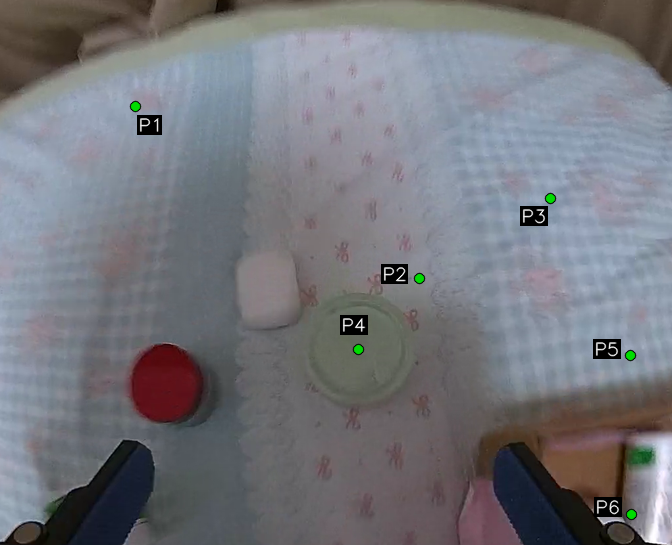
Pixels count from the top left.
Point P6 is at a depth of 18 cm.
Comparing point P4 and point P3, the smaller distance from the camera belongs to point P4.
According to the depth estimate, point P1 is 40 cm from the camera.
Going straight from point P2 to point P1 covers 36 cm.
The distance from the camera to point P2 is 29 cm.
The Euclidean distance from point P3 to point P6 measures 26 cm.
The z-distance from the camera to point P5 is 26 cm.
